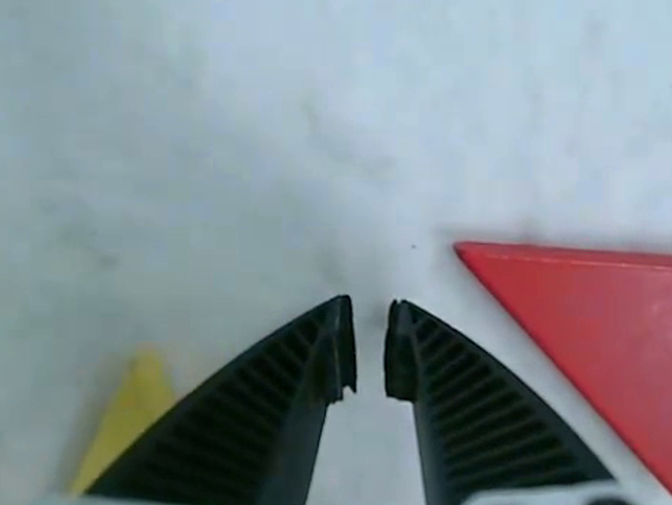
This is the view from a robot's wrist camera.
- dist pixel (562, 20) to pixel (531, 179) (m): 0.03
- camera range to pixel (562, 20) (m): 0.11
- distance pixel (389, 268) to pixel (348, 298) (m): 0.01
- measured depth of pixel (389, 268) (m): 0.12
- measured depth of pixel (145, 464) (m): 0.09
